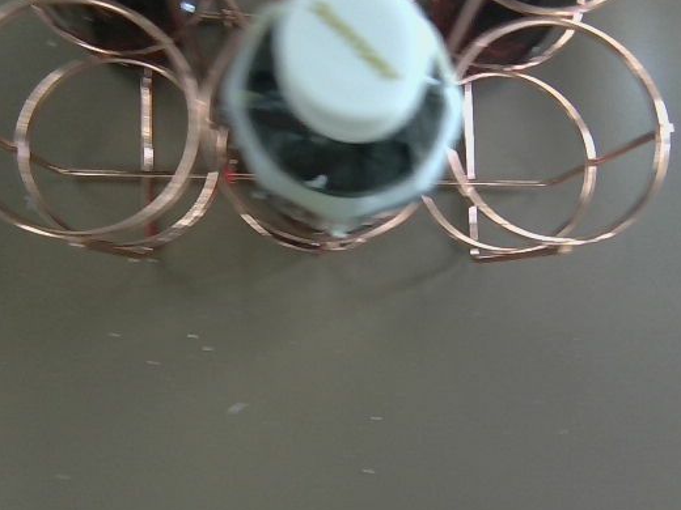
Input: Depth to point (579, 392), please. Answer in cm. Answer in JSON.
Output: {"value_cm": 35.0}
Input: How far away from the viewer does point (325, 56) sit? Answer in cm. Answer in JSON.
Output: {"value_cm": 15.9}
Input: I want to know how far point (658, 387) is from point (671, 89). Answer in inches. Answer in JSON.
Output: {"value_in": 7.0}
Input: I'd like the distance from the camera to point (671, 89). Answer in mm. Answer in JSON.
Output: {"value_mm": 364}
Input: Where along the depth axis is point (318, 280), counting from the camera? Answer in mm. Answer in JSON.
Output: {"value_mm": 336}
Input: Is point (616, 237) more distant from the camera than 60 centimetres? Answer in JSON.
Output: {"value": false}
